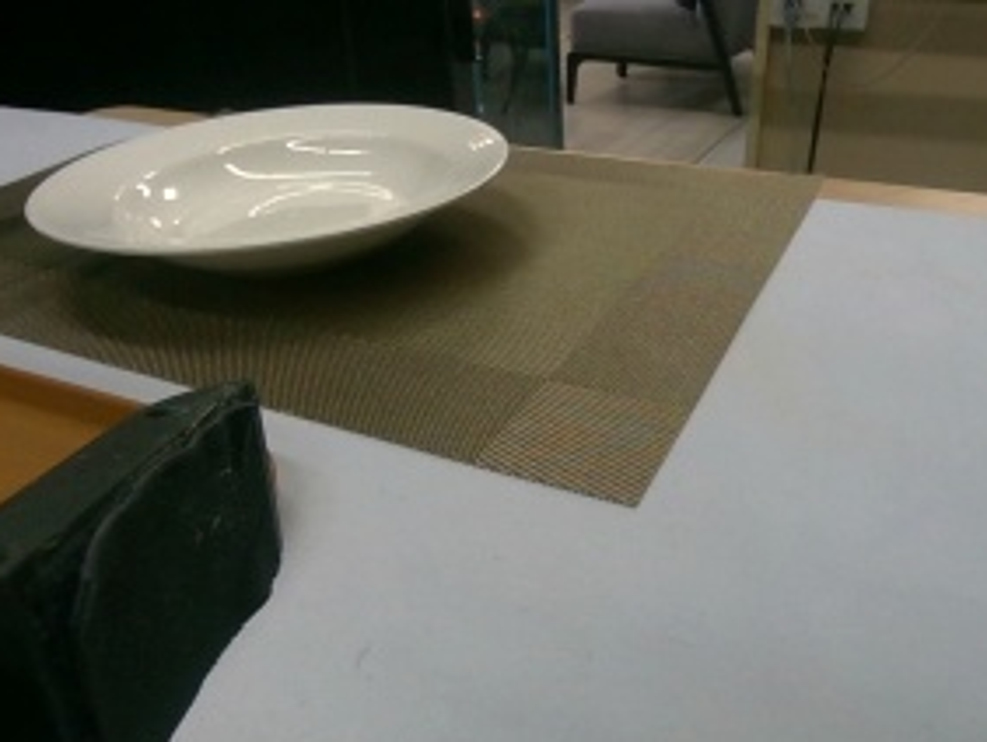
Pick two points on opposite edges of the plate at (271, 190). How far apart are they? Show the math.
Real size ≈ 19.8 cm
Opposite edges: (33, 189), (470, 189)
Apparent size = 470 - 33 = 437 px
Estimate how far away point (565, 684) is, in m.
0.17
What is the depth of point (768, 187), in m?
0.43
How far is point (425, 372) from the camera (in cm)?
27.2
